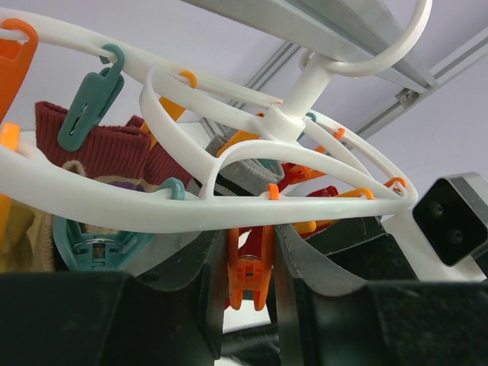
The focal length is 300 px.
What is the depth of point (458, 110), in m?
0.602
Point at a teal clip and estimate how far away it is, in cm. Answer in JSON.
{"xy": [97, 93], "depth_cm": 15.5}
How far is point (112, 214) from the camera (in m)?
0.083
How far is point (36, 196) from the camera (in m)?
0.076
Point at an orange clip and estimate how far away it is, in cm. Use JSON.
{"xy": [249, 272], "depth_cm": 13.6}
